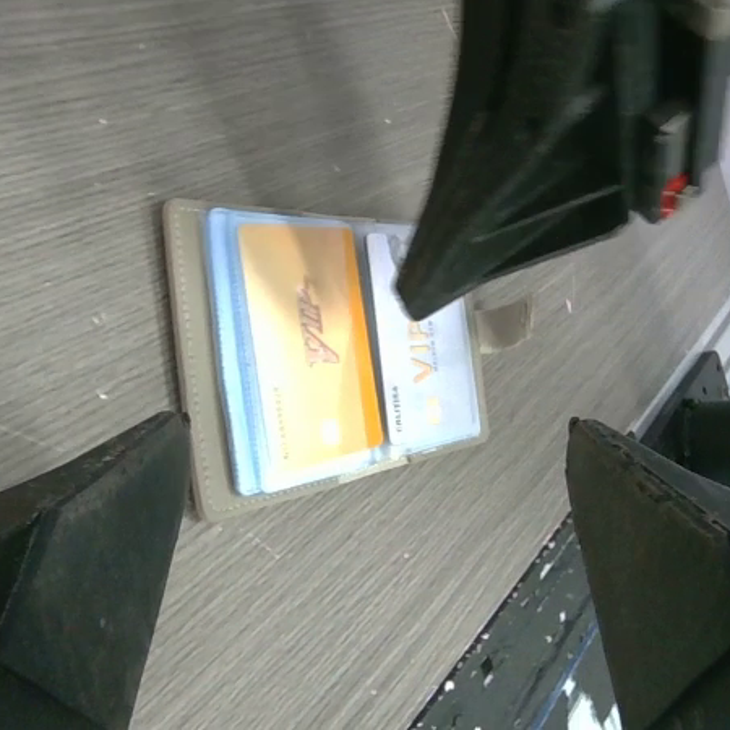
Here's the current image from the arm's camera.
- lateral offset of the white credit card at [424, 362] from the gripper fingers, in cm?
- right: 1.8cm
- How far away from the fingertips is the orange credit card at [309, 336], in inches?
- roughly 4.3in
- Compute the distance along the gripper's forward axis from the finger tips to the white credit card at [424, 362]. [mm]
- roughly 103mm
